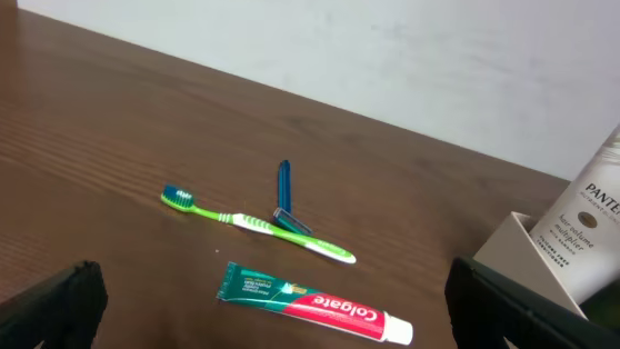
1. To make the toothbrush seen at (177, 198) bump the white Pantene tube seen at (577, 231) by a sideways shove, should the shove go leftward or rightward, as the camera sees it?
Rightward
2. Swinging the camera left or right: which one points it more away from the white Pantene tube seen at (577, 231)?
Left
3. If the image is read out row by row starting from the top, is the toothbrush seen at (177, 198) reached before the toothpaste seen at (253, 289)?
Yes
